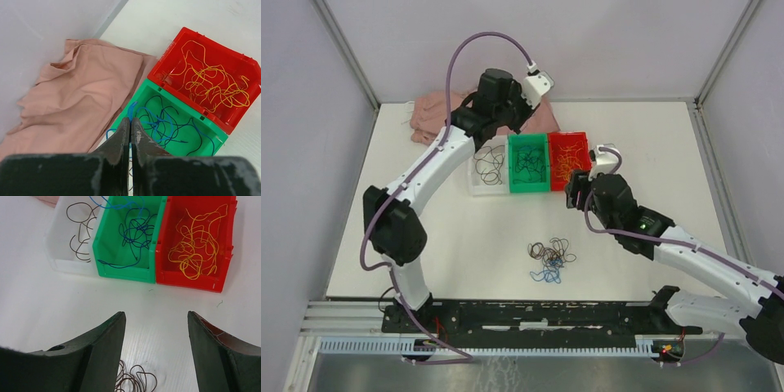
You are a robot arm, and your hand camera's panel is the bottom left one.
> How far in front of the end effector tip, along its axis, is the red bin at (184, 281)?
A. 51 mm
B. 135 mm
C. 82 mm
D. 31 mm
B
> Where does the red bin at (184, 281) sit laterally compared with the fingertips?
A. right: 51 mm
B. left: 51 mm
A
